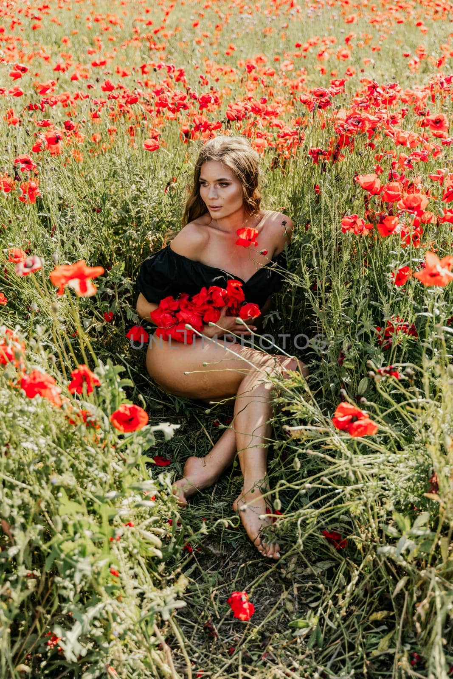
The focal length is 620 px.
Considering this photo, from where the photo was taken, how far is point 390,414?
2242 millimetres

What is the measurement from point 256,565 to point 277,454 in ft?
1.53

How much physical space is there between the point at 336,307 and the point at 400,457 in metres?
0.78

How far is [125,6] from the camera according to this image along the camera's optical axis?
26.7 ft

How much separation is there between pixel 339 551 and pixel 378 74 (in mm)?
4037

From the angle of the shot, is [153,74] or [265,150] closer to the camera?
[265,150]

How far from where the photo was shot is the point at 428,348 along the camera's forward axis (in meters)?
2.31

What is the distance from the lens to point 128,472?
1.56 meters

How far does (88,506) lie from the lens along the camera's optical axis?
1.64m

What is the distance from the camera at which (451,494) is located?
145 cm

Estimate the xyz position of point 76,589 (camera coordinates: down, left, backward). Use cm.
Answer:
(62, 37, -151)

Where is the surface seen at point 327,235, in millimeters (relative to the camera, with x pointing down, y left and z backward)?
(-468, -454, -2762)

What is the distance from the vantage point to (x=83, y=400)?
5.61ft

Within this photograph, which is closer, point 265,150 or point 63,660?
point 63,660

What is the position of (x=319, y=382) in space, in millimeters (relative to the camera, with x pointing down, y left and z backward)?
(180, -391, -2598)

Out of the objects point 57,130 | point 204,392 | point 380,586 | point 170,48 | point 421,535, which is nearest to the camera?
point 421,535

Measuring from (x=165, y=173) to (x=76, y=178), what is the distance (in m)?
0.49

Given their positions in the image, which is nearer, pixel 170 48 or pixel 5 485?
pixel 5 485

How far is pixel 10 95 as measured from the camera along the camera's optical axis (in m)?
3.93

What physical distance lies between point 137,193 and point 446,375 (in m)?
2.16

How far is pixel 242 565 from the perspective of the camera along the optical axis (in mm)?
2096

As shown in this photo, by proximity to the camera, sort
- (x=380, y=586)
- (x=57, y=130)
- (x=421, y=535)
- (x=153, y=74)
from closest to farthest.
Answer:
(x=421, y=535) → (x=380, y=586) → (x=57, y=130) → (x=153, y=74)

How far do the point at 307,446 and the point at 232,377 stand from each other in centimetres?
59
